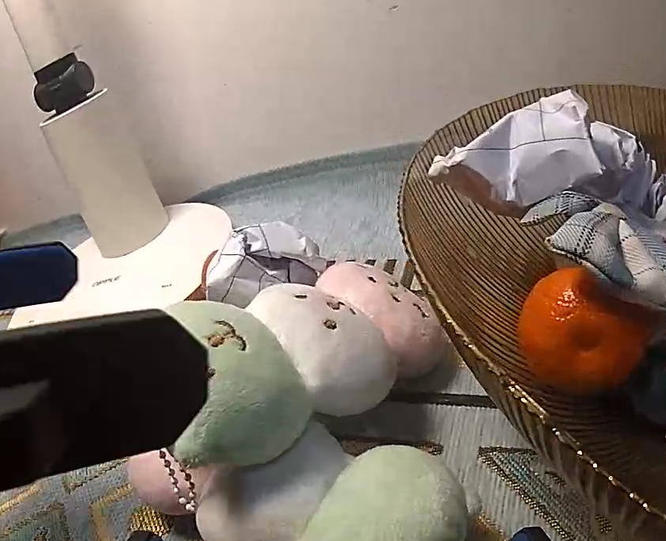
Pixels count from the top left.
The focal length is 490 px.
### Check: point (641, 264) nearer than 2in to camera? Answer yes or no.
No.

### how far is point (373, 198) from point (431, 158) in real life
About 5.0in, straight-line.

### depth from camera for point (431, 158)
About 6.7in.

### Determine the distance from point (575, 359) to point (441, 360).
It comes to 2.6in.

